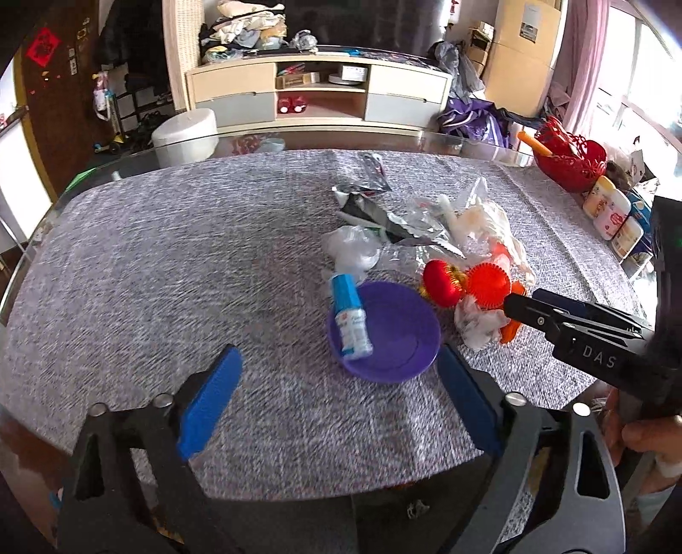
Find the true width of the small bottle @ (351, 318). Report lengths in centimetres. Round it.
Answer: about 2cm
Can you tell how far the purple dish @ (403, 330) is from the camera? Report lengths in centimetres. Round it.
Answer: about 18cm
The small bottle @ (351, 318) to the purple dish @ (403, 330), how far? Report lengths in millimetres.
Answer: about 45mm
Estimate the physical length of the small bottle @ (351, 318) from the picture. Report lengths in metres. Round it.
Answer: about 0.06m
